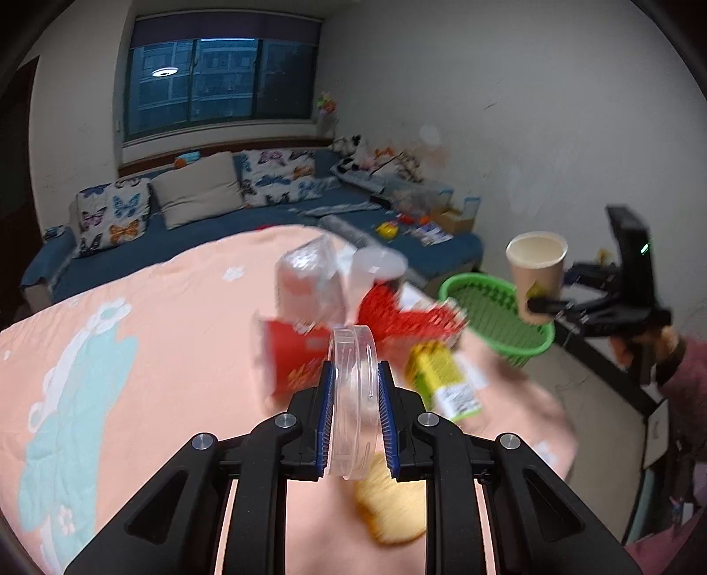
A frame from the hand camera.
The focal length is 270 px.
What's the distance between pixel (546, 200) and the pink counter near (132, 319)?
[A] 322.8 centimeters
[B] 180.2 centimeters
B
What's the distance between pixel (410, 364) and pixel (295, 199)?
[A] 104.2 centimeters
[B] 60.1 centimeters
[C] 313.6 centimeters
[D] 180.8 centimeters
D
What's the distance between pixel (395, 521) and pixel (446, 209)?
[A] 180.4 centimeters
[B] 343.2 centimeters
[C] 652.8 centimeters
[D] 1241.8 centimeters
A
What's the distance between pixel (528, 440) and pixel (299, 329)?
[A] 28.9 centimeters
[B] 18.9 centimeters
A
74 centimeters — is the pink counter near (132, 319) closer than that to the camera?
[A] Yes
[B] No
A
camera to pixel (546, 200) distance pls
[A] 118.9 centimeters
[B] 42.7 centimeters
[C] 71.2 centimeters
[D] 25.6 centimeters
A
